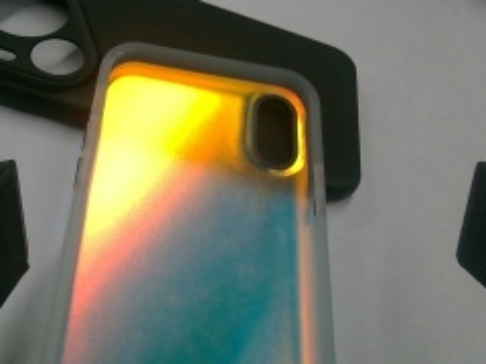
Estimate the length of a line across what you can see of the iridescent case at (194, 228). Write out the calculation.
Physical span ≈ 8.3 cm
Opposite edges: (69, 228), (325, 228)
Apparent span = 325 - 69 = 256 px
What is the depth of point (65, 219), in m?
0.13
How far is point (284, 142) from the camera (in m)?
0.15
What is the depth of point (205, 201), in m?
0.14
